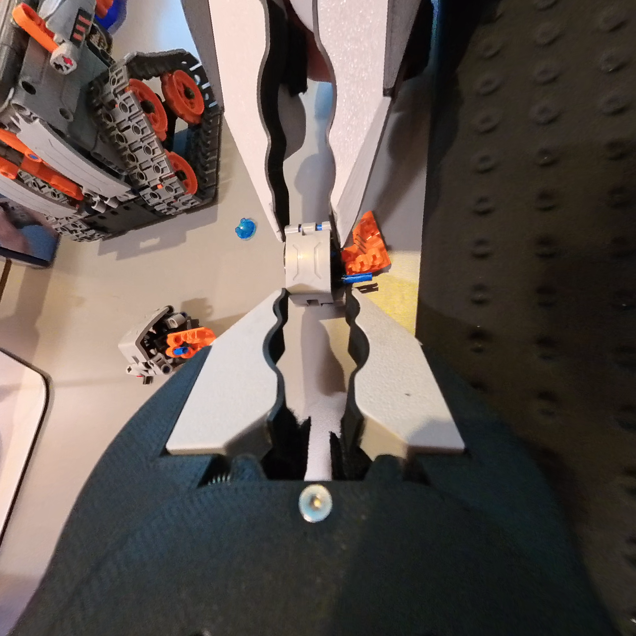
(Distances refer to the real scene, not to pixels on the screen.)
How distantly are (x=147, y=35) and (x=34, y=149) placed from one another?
289 mm

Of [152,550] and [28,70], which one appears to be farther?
[28,70]

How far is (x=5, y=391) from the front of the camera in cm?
28.9

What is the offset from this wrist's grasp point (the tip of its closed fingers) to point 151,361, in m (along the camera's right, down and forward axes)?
(-0.108, 0.043, 0.021)

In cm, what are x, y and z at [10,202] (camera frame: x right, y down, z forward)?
(-31.3, -11.7, 27.1)

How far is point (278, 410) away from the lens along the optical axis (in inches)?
2.81

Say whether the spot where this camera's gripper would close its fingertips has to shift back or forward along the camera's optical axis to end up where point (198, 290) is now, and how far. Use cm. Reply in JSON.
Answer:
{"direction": "forward", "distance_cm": 6.2}

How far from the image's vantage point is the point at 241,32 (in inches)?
4.12

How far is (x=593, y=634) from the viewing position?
3.9 cm

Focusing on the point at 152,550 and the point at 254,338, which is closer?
the point at 152,550

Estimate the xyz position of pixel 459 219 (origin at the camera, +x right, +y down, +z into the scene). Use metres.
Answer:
(0.069, -0.048, 0.130)

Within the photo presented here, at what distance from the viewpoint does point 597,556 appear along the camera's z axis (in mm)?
91

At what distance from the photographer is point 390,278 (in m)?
0.157

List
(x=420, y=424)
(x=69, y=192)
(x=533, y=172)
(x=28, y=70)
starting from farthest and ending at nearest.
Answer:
(x=69, y=192) → (x=28, y=70) → (x=533, y=172) → (x=420, y=424)

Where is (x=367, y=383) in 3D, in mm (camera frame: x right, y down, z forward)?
(15, 19, 79)

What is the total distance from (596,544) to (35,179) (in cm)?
39.7

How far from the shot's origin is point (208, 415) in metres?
0.069

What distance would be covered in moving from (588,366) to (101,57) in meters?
0.335

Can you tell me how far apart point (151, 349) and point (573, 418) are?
0.224 meters

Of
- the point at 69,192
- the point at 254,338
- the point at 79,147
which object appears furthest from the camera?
the point at 69,192

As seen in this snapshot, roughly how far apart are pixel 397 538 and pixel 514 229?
13.0 centimetres

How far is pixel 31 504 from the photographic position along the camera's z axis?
0.242 meters

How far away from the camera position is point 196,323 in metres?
0.208

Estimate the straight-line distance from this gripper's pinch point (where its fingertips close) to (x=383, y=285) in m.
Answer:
0.040

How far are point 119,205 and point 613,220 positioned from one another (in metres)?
0.302

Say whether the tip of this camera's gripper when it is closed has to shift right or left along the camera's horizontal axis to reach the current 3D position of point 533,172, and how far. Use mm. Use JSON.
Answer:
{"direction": "right", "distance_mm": 97}

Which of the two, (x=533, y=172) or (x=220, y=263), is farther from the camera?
(x=220, y=263)
